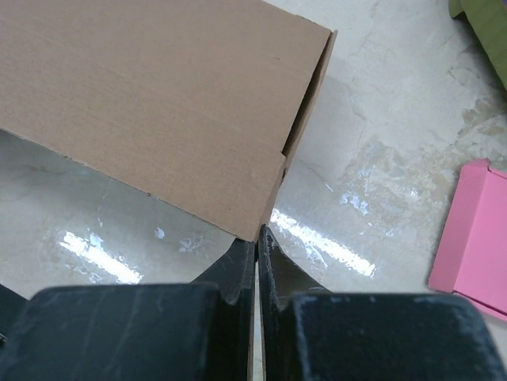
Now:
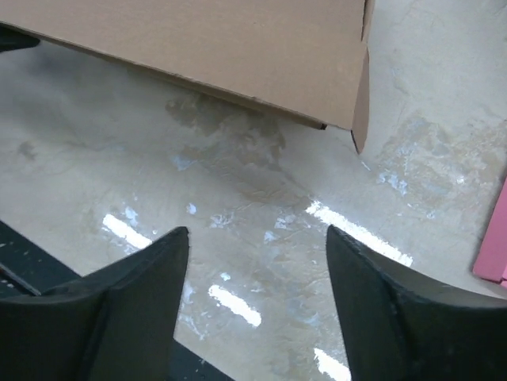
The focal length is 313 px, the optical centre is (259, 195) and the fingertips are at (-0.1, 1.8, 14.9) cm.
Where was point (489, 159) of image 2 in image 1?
[439, 180]
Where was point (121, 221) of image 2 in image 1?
[85, 248]
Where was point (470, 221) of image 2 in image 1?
[424, 238]
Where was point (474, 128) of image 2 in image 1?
[425, 151]
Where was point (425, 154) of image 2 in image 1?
[383, 176]
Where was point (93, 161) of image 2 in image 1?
[54, 186]
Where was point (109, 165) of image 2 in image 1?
[71, 190]
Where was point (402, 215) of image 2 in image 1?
[363, 234]
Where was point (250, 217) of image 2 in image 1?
[219, 240]
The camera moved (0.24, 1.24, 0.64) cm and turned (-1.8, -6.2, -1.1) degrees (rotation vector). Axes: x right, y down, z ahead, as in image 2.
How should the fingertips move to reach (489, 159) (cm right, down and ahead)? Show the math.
In image 1: (439, 180)
Lens distortion: small, but the parallax is too slight for a reliable depth
Depth ~ 28.6 cm
Right of the camera ~ 21.4 cm
Down from the camera ~ -3.4 cm
From the fingertips = (right, down, depth) - fingertips = (21.4, -3.4, 28.6) - (-0.1, 1.8, 14.9) = (21.5, -5.2, 13.7) cm
Would the fingertips close on that exact spot? no
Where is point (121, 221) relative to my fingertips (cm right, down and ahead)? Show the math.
In image 1: (85, 248)
Lens distortion: small
With the camera's turn undone = (85, 248) rotated by (1.8, 6.2, 1.1) degrees = (127, 233)
Parallax in y = 233 - 221 = 12 px
Pixels from centre = 233 - 195 = 38 px
Depth = (focal length * move down - pixels from centre * move ahead) / parallax = (313 * 1.24 - 38 * 0.64) / 12 = (388.12 - 24.32) / 12 = 363.8 / 12 = 30.3 cm
Right of the camera ~ -13.5 cm
Down from the camera ~ 2.6 cm
From the fingertips = (right, down, depth) - fingertips = (-13.5, 2.6, 30.3) - (-0.1, 1.8, 14.9) = (-13.4, 0.8, 15.4) cm
Would the fingertips close on that exact spot? no
